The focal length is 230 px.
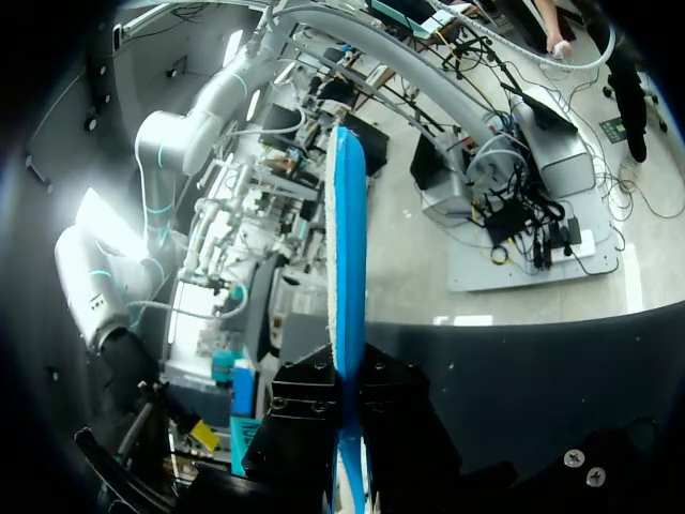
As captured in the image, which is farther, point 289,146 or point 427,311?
point 289,146

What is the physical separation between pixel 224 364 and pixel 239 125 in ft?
17.635

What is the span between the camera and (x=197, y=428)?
14.8 centimetres

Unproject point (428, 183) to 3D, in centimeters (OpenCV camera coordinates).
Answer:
(36.3, -36.4, 94.3)

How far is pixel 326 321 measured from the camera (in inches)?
19.58

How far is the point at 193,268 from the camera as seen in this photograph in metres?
1.220

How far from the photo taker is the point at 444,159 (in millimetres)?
878

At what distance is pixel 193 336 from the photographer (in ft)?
13.597

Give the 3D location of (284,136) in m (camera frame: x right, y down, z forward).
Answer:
(-0.627, -1.228, 1.882)

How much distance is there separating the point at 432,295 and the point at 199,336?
5197mm

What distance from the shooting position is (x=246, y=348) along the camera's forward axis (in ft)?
5.516

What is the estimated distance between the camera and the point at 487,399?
0.515ft

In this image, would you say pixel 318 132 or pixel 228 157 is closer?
pixel 318 132

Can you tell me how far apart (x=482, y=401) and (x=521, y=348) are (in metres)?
0.064

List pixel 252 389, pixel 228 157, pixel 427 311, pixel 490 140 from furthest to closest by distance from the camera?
1. pixel 228 157
2. pixel 252 389
3. pixel 427 311
4. pixel 490 140

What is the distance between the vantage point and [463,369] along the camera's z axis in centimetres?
19.4

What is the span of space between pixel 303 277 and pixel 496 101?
1.708m

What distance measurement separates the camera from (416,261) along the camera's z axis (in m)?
1.337

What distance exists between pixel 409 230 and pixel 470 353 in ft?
4.443

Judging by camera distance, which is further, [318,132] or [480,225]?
[318,132]

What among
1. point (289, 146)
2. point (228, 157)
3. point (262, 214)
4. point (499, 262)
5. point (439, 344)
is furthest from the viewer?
point (228, 157)

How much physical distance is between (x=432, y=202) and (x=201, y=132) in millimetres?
872

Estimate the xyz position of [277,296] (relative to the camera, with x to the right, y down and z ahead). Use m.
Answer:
(-0.442, 0.202, 1.351)
